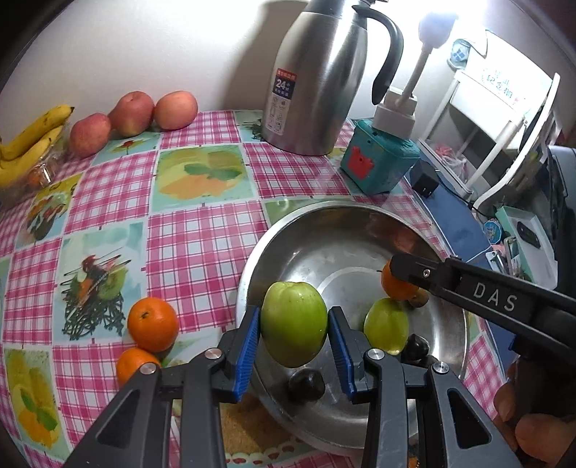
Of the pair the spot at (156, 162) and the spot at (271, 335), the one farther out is the spot at (156, 162).
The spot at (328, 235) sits 22 cm from the camera.
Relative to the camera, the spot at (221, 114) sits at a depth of 36 cm.
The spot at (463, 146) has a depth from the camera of 63 cm.
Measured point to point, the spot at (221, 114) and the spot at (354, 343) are 41 cm apart.
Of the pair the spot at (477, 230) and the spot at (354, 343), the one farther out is the spot at (477, 230).
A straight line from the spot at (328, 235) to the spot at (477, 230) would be 38 cm long.
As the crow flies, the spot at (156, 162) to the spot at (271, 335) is 27 cm.
